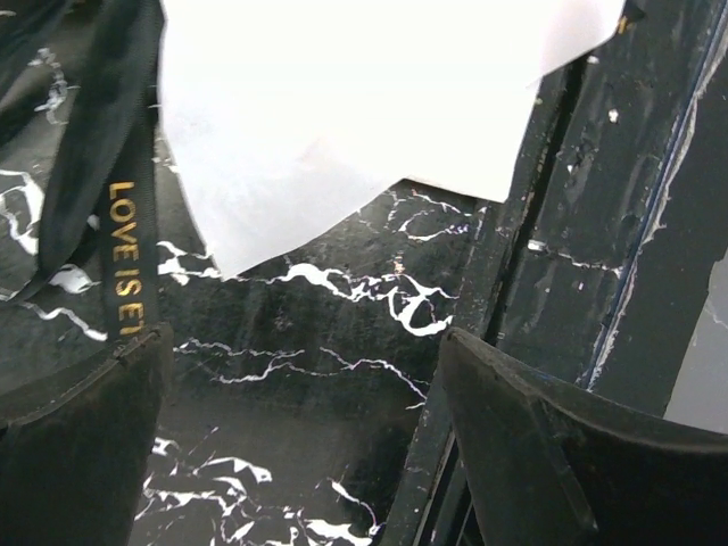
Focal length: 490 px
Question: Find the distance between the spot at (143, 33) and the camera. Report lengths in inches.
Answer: around 6.8 inches

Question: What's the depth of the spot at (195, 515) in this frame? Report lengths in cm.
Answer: around 23.8 centimetres

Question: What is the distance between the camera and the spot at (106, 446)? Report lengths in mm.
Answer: around 97 millimetres

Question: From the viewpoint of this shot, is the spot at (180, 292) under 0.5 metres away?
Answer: yes

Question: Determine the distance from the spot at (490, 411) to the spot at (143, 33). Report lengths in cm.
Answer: around 17.1 centimetres

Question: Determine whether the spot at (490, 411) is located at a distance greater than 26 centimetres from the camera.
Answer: no

